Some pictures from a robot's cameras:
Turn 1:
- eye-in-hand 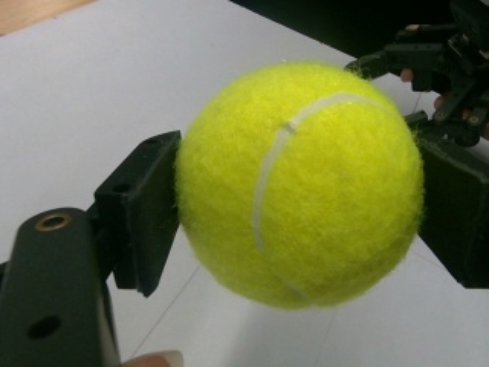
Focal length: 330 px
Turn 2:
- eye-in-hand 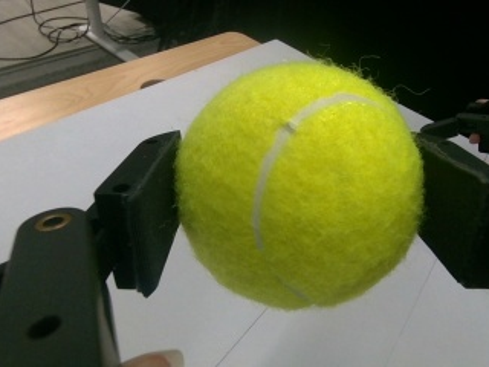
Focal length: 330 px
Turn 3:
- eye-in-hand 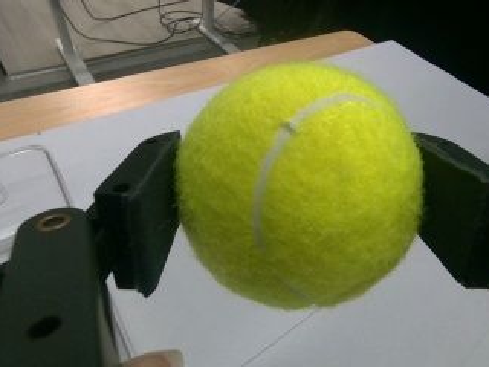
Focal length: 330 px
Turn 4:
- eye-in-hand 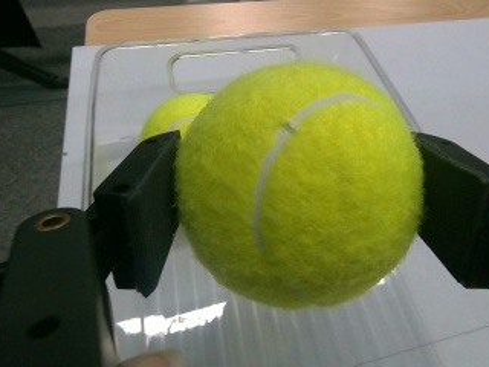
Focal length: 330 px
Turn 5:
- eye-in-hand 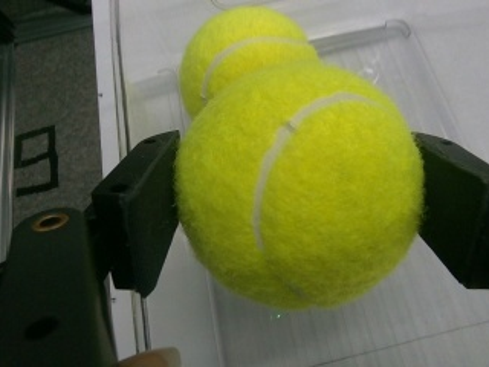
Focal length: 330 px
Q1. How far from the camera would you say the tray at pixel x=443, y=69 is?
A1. 189 mm

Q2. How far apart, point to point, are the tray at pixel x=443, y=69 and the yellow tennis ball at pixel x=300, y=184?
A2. 172 mm

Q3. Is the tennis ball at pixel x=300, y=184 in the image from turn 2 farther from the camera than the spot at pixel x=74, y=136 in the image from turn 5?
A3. no

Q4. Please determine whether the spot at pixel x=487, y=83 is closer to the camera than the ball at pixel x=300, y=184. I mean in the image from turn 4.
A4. no

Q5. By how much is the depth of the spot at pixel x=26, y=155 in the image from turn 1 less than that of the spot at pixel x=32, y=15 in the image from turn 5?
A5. 943 mm

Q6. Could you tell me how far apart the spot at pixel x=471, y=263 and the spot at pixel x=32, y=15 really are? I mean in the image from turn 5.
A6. 1495 mm

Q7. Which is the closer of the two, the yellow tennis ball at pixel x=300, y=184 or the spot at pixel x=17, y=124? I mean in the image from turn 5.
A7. the yellow tennis ball at pixel x=300, y=184

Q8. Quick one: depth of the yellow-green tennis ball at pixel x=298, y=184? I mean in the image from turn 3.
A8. 75 mm

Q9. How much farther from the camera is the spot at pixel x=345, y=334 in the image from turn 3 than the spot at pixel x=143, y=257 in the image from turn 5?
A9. 159 mm

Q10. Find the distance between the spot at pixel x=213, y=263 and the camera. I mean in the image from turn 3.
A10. 91 mm

